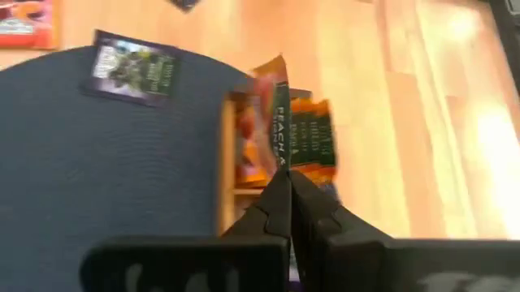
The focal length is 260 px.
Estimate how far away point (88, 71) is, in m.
0.235
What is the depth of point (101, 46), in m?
0.245
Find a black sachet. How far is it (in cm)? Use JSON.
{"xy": [135, 66], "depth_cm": 24.8}
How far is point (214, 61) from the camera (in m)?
0.273
